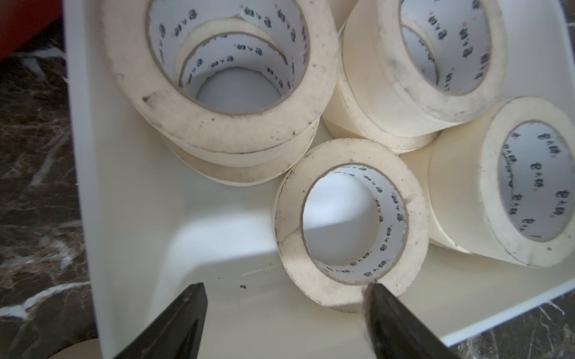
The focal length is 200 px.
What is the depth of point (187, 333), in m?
0.08
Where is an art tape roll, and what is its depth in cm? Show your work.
Position in the image: (360, 159)
Edge pixels: (279, 252), (422, 193)
Size in the image = sqrt((422 - 279)^2 + (252 - 193)^2) = 155 px
Real size: about 11.5 cm
Distance = focal length * real size / size in the image = 200 * 11.5 / 155 = 14.8 cm
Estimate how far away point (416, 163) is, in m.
0.18
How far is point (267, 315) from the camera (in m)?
0.15
